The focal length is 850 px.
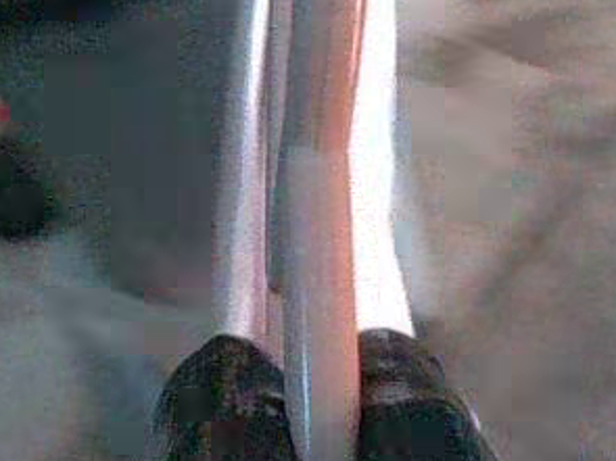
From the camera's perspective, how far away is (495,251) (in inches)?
42.34

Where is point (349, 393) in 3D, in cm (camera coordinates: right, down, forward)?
(0.4, 1.5, 7.6)

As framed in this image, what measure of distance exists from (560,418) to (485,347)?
116 mm

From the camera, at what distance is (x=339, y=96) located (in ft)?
0.289

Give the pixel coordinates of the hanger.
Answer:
[318,134]

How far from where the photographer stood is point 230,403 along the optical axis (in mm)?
74

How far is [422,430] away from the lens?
70 mm

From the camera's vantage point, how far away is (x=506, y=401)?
92.5cm

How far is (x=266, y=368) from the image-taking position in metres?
0.083

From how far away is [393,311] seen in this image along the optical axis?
8.6cm

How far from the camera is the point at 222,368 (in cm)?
8.1

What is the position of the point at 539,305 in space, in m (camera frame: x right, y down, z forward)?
(0.270, 0.090, 1.007)
